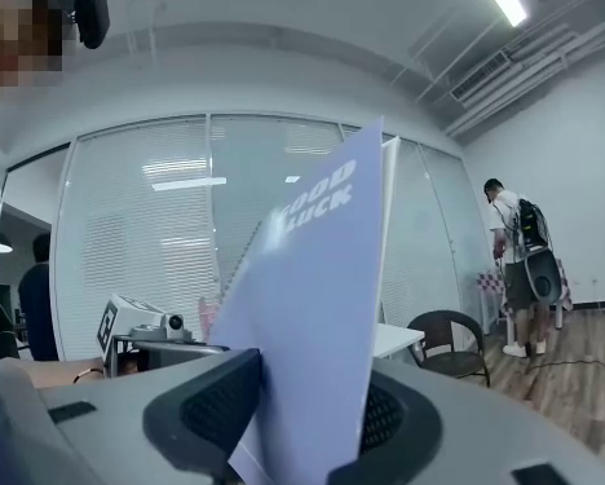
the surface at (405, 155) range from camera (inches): 73.1
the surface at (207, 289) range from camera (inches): 39.7
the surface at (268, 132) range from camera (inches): 54.9
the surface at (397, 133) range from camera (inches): 73.7
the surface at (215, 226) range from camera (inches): 43.8
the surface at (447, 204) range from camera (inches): 75.6
